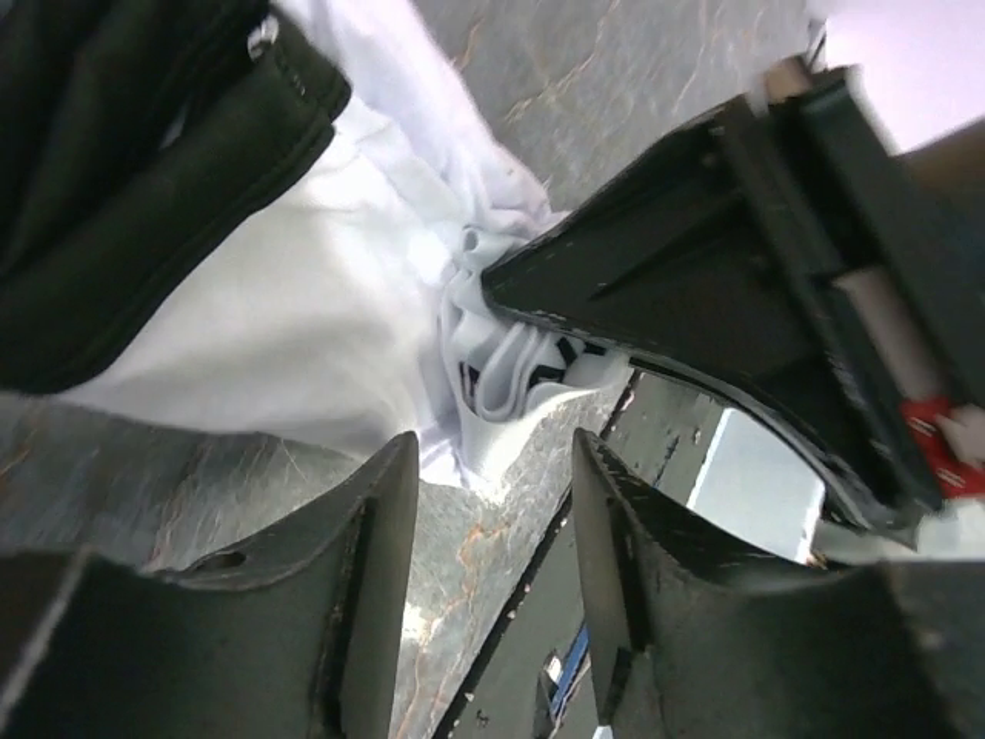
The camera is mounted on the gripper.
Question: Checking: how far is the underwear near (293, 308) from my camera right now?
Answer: around 13.3cm

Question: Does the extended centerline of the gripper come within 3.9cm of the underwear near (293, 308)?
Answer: nope

